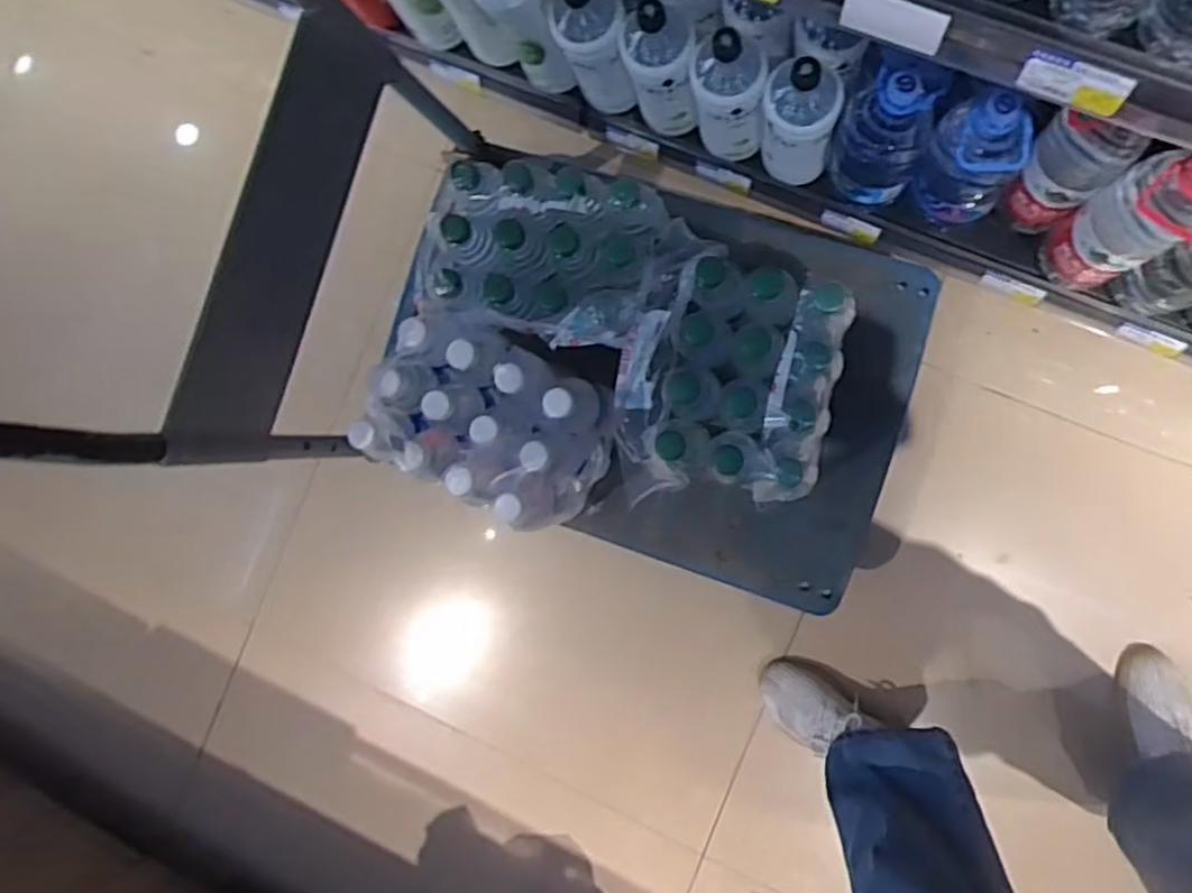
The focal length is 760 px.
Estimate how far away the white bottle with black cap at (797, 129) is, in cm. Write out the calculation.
Endpoints: (815, 57), (780, 184)
True size ≈ 14.9 cm
Size in the image = √((815 - 780)² + (184 - 57)²) = 132 px
Distance = focal length · true size / size in the image = 760 · 14.9 / 132 = 85.8 cm
